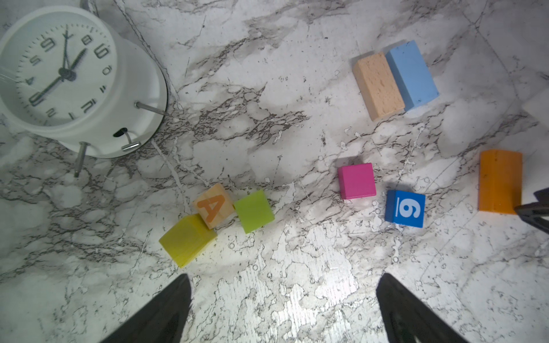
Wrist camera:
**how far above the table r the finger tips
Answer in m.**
approx. 0.100 m

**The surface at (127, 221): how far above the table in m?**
approx. 0.000 m

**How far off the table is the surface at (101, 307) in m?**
approx. 0.000 m

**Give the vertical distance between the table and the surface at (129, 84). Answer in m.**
approx. 0.042 m

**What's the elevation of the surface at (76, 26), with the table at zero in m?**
approx. 0.044 m

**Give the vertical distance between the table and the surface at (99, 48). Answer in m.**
approx. 0.043 m

